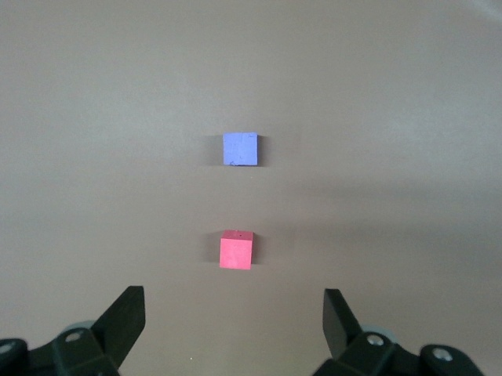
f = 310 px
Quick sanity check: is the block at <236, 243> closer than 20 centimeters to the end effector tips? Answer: No
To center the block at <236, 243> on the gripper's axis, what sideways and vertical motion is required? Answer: 2.3 centimeters left / 7.3 centimeters down
